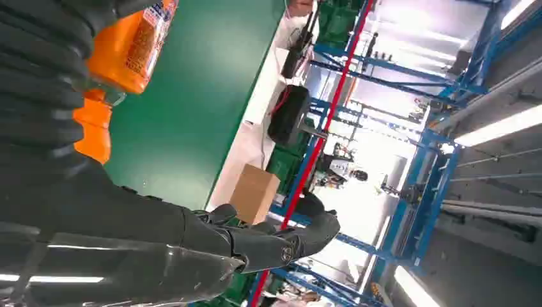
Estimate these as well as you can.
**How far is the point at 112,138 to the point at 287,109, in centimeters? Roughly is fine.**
roughly 86 cm

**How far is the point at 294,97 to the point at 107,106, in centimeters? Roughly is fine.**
roughly 95 cm

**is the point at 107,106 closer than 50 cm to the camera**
yep

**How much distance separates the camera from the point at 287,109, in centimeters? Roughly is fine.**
roughly 121 cm

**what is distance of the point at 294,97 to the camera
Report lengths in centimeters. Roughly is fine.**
roughly 122 cm

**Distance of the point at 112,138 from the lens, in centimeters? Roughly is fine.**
roughly 42 cm

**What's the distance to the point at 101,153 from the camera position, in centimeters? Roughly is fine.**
roughly 33 cm

